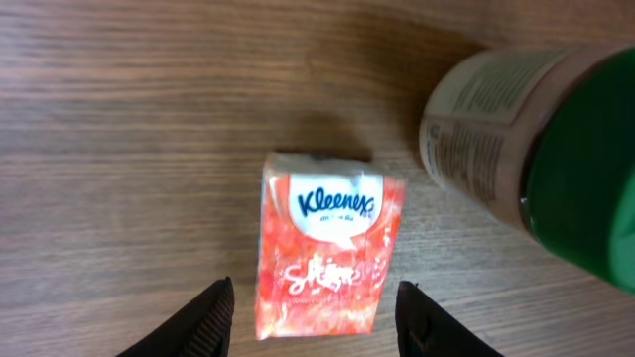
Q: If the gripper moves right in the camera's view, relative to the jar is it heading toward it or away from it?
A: toward it
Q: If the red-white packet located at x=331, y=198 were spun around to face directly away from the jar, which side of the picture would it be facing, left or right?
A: left
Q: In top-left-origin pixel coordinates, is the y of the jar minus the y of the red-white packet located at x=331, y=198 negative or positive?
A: negative
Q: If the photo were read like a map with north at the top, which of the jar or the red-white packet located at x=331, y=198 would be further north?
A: the jar
